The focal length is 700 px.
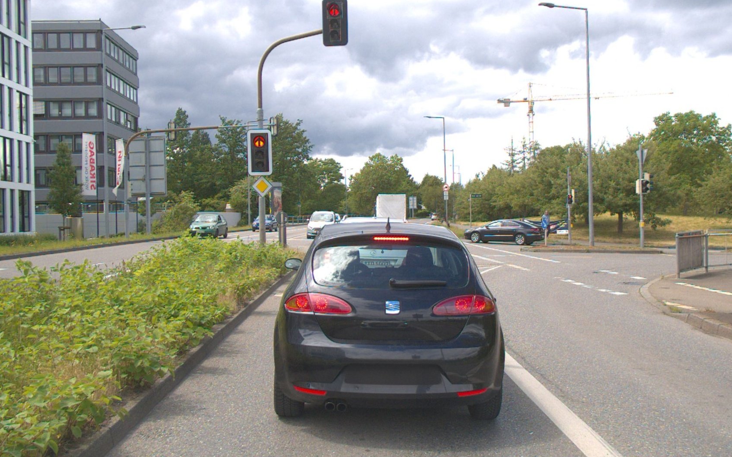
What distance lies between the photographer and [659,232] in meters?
48.9

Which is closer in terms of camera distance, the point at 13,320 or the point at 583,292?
the point at 13,320

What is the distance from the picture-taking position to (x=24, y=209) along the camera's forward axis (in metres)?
52.6

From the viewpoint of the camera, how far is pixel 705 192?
2070 inches

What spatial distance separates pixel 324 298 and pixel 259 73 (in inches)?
571

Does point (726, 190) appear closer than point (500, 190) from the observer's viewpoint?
Yes

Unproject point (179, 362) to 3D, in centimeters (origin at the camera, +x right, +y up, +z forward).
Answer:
(-173, -119, 653)

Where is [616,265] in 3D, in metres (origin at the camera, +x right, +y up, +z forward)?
(7.70, -1.09, 21.54)

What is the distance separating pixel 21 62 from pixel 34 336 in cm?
5264

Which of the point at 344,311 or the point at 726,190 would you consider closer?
the point at 344,311

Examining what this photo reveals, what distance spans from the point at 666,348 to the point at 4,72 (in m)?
52.0

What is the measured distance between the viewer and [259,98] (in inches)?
730

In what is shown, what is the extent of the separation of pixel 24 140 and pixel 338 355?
54.4 metres

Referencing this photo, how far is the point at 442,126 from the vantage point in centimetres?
6636

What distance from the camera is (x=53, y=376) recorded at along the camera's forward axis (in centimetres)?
505

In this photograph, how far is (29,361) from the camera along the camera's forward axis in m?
6.00

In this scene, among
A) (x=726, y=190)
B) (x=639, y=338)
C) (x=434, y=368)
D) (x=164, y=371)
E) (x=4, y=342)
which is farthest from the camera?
(x=726, y=190)

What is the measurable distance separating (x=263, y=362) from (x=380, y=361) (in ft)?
9.87

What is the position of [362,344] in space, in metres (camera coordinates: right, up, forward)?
(-0.02, -0.74, 4.74)

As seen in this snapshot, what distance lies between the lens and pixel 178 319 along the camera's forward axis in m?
7.33

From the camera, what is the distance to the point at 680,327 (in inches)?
391

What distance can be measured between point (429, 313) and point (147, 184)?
3977 centimetres

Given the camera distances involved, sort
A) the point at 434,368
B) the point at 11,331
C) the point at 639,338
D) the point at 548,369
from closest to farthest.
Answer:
the point at 434,368
the point at 11,331
the point at 548,369
the point at 639,338
